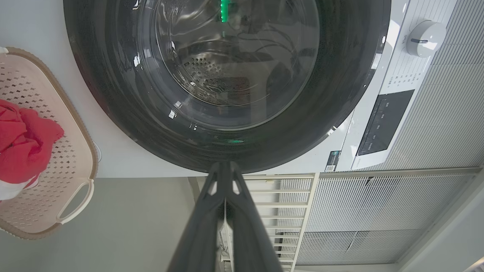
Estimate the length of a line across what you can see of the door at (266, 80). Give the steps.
Actual span ≈ 49.6 cm
Edges: (84, 80), (369, 80)
Span in the image = 369 - 84 = 285 px
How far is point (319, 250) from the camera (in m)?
2.323
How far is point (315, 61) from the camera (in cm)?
35.7
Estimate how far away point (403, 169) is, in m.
1.611
